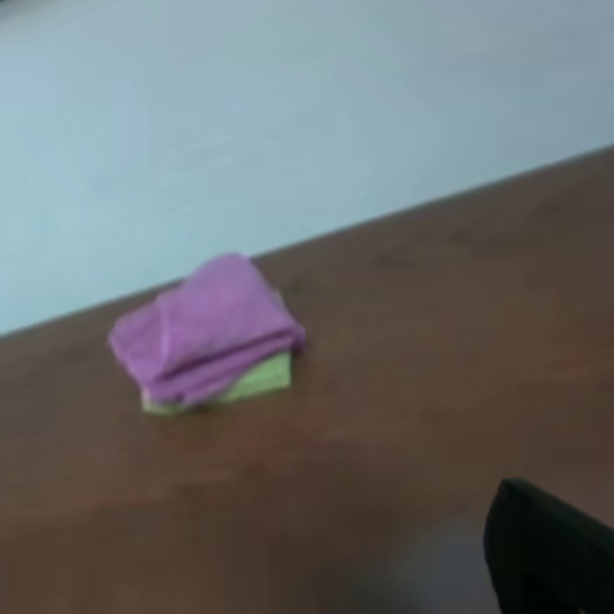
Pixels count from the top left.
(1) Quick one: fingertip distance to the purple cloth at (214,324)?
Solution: Around 40.0 centimetres to the purple cloth at (214,324).
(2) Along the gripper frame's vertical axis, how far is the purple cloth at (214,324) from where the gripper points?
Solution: Move 15.9 centimetres down.
